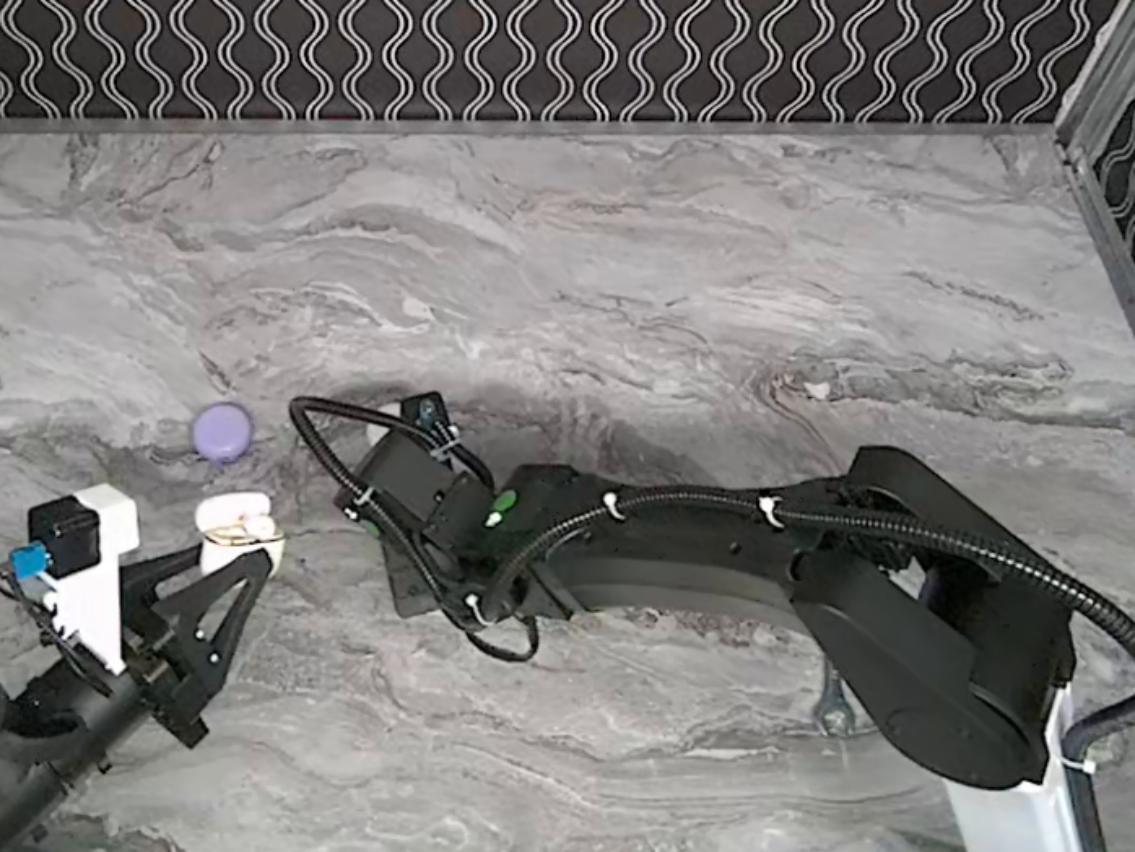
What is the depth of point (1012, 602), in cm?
53.4
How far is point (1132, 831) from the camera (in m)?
0.822
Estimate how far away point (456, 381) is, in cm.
104.8
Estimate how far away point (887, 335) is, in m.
1.077
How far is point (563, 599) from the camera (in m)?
0.661
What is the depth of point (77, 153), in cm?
121.5
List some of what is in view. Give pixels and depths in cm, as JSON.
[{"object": "purple earbud charging case", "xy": [223, 433], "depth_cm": 100.4}]
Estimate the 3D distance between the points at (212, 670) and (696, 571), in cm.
27.9
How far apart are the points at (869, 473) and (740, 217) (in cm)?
64.2
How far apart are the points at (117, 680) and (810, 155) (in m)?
0.856
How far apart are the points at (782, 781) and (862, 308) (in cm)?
43.2
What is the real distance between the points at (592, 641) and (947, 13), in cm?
68.5
